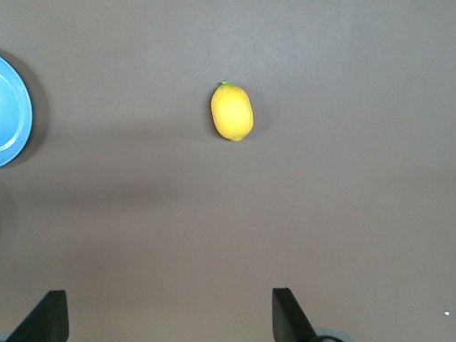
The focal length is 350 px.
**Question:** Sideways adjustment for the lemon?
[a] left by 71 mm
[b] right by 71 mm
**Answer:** [b]

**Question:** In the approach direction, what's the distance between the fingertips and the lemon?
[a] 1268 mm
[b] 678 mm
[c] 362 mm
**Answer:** [c]

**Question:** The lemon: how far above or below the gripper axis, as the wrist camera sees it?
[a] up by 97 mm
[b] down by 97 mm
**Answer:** [a]

